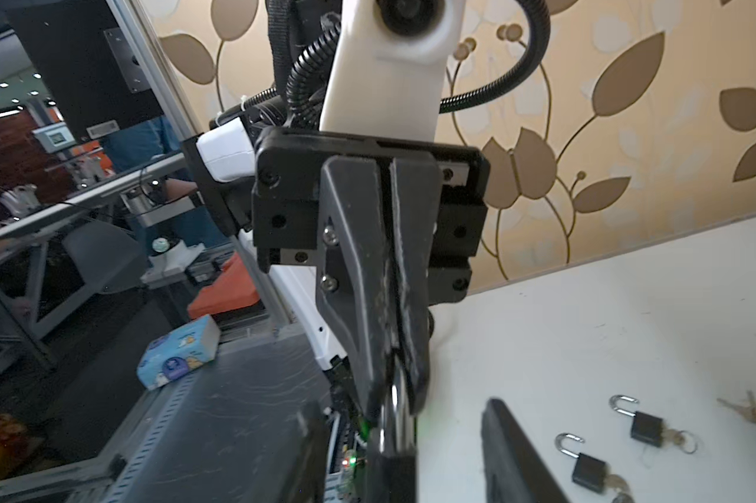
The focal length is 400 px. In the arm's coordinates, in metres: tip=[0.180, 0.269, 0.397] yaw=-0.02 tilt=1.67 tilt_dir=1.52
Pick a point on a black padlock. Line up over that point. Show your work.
Black padlock: at (391, 495)
Going straight down, the gripper lands at: (410, 446)
Offset right in the image ≈ -0.006 m
Offset up in the image ≈ -0.006 m
Image right, in the arm's axes = (cos(yaw), sin(yaw)) = (cos(-0.02), sin(-0.02)) = (1.000, -0.020)
Image up, in the arm's axes = (-sin(yaw), cos(yaw)) = (0.020, 1.000)
Move = offset right * image right + offset up * image up = -0.006 * (1.000, -0.020) + (-0.006) * (0.020, 1.000) = (-0.006, -0.006) m
Target = tip + move = (0.180, 0.269) + (-0.006, -0.006) = (0.174, 0.263) m
Distance to move = sqrt((-0.006)^2 + (-0.006)^2) = 0.008 m
Lined up to begin with (within 0.02 m)? 0.008 < 0.02, so yes
